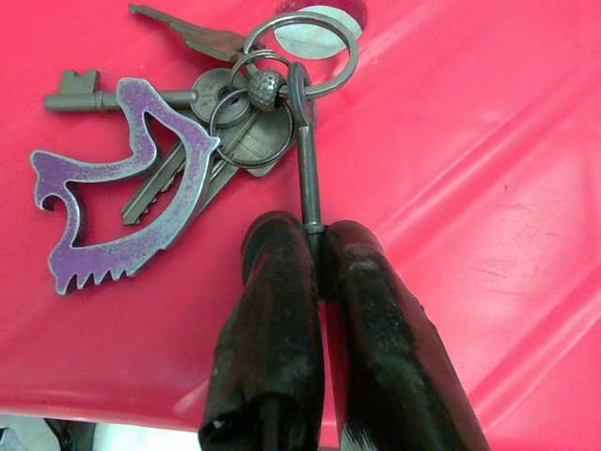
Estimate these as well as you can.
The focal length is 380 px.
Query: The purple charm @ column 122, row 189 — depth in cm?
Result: 11.2
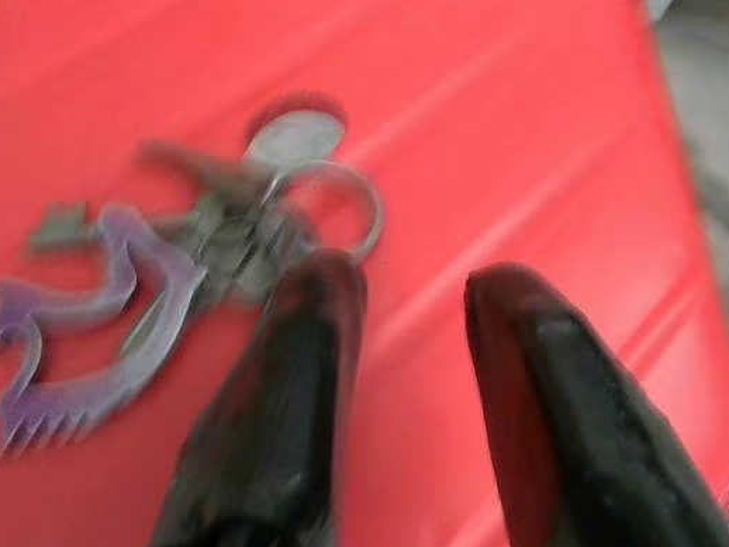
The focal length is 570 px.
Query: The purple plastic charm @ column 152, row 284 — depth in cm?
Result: 15.0
